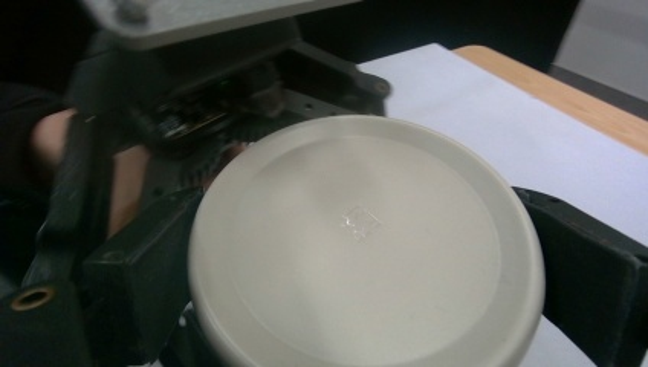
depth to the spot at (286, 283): 0.07 m
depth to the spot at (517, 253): 0.07 m
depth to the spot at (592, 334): 0.07 m
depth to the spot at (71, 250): 0.09 m
